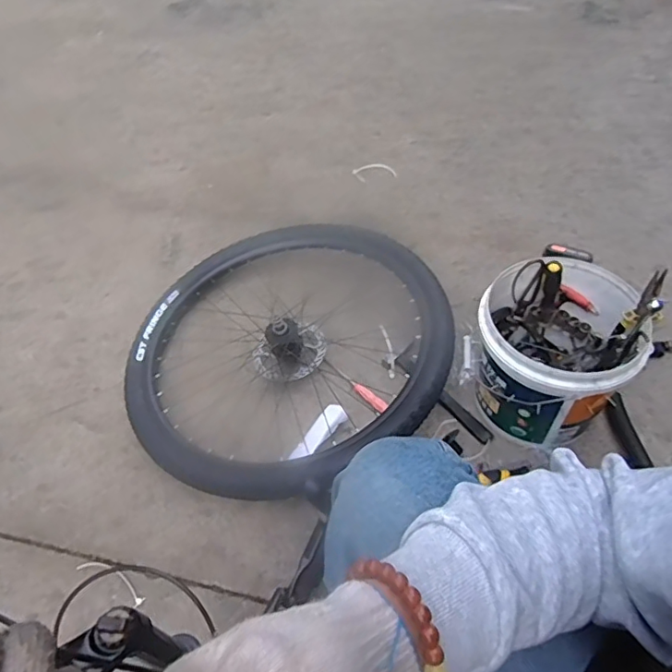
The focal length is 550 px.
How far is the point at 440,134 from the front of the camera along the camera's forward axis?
1.73 metres

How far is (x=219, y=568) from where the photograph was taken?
3.028 feet

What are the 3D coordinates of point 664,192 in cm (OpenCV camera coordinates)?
(89.8, -39.3, 150.2)

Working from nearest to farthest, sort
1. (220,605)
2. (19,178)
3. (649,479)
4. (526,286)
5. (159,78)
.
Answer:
(649,479) < (220,605) < (526,286) < (19,178) < (159,78)

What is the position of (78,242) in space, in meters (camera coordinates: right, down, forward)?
(-0.686, -0.250, 1.467)

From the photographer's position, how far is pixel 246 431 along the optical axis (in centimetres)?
104.6

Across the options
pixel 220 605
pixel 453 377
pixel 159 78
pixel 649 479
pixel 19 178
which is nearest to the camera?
pixel 649 479

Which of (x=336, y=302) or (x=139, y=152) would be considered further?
(x=139, y=152)

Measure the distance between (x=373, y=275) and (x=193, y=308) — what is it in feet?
1.36

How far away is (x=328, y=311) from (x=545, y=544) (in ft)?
2.98

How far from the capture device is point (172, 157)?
1.75m

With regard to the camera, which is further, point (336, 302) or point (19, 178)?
point (19, 178)

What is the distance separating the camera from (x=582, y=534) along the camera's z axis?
34.9cm

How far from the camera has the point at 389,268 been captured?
117.3cm

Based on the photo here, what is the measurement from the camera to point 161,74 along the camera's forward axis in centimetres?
207.1

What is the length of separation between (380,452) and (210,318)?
2.680 feet

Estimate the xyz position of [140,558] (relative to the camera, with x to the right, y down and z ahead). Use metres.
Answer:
(-0.330, 0.377, 0.929)

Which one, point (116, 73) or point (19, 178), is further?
point (116, 73)

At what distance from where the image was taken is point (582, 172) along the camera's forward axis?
156.5cm

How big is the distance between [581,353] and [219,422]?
72.0 centimetres

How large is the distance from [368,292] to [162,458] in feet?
1.76

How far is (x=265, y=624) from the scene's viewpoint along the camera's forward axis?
0.23 m

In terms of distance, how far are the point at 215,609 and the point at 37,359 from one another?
2.278ft
